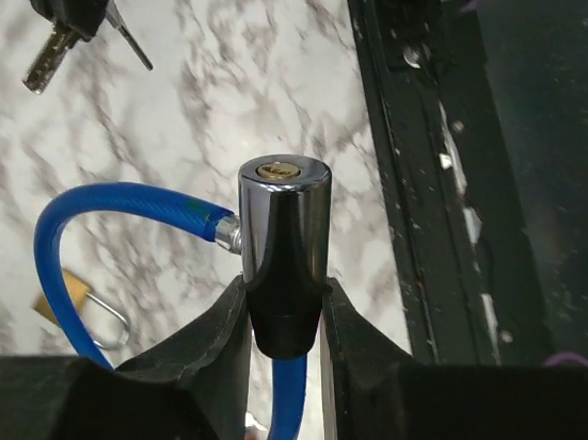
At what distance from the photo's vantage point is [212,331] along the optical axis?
0.305 feet

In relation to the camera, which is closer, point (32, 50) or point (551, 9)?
point (551, 9)

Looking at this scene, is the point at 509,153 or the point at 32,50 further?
the point at 32,50

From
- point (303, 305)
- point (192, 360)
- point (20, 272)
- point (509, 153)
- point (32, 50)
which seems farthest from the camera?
point (32, 50)

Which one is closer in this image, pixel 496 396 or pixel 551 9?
pixel 496 396

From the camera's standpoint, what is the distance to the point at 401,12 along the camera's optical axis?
0.497m

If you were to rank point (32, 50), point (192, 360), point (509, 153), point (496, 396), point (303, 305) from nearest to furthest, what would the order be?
point (496, 396) < point (192, 360) < point (303, 305) < point (509, 153) < point (32, 50)

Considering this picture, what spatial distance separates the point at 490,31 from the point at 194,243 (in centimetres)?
42.9

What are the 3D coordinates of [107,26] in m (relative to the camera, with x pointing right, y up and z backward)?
(-0.237, 0.246, -0.542)

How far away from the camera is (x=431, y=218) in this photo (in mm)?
469

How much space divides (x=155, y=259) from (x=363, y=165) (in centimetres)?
26.6

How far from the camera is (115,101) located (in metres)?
0.526

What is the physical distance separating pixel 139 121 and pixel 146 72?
6.3 centimetres

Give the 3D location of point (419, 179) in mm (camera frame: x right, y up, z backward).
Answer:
(145, 46, -477)

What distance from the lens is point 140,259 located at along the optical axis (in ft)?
1.621

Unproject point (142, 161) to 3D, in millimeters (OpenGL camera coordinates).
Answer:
(-183, 70, -511)

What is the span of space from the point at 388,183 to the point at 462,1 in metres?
0.239

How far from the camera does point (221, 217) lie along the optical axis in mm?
130

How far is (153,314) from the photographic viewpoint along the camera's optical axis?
0.483 meters

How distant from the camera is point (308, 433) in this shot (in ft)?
1.468

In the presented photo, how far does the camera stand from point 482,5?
496 mm

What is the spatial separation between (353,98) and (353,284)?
21.9 cm

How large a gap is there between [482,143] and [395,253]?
0.161 metres
